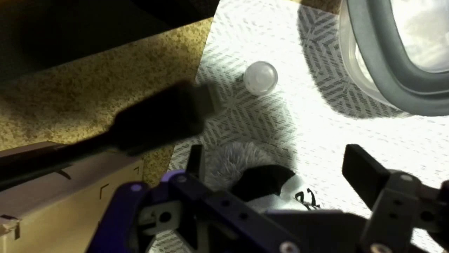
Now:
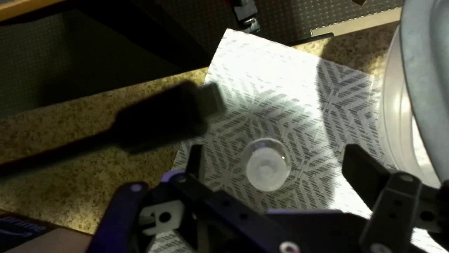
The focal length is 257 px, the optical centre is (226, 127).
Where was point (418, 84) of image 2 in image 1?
[355, 10]
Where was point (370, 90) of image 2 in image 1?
[338, 28]
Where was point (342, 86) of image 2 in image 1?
[317, 25]
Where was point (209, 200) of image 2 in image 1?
on the gripper
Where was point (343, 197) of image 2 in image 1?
[319, 110]
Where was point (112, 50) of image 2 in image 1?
[108, 19]
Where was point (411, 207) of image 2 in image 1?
on the gripper
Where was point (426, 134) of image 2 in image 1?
[360, 42]
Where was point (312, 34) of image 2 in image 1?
out of view
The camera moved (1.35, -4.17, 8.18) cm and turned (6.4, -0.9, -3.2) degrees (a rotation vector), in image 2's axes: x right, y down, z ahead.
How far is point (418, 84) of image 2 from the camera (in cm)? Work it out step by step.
Same point in image 1: (355, 10)
Lens distortion: small
Corrected for the turn = (355, 10) rotated by (-6.4, 0.9, 3.2) degrees = (360, 49)
Parallax in x = 360 - 418 = -58 px
Pixels from centre = 360 - 226 = 134 px
Depth = (focal length × move right - pixels from centre × move ahead) / parallax = (257 × 1.35 - 134 × 8.18) / (-58) = (346.95 - 1096.12) / (-58) = -749.17 / (-58) = 12.9 cm
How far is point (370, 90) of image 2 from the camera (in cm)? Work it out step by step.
Same point in image 1: (338, 28)
Lens distortion: small
Corrected for the turn = (338, 28) rotated by (-6.4, 0.9, 3.2) degrees = (343, 65)
Parallax in x = 343 - 370 = -27 px
Pixels from centre = 343 - 226 = 117 px
Depth = (focal length × move right - pixels from centre × move ahead) / parallax = (257 × 1.35 - 117 × 8.18) / (-27) = (346.95 - 957.06) / (-27) = -610.11 / (-27) = 22.6 cm
